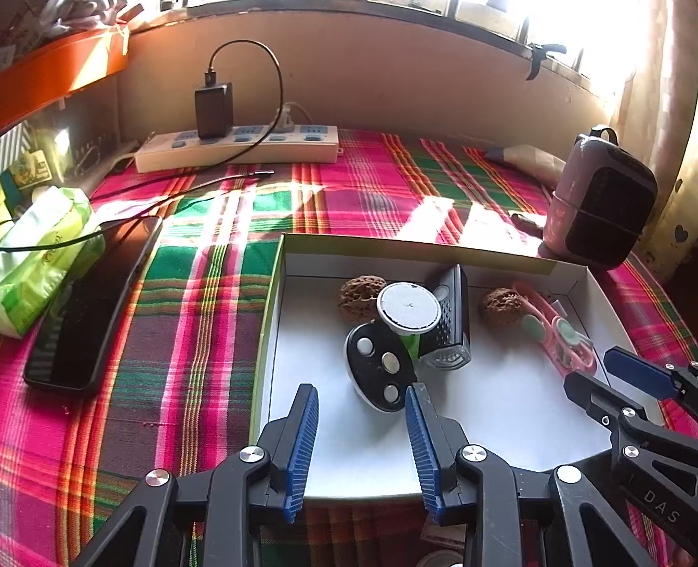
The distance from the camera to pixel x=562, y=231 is 25.8 centimetres.
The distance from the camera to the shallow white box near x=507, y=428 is 15.0 centimetres.
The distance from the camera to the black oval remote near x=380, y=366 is 15.0 centimetres.
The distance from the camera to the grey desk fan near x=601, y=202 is 22.3 centimetres.
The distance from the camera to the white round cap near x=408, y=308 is 16.2 centimetres.
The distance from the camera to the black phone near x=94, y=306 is 17.3 centimetres.
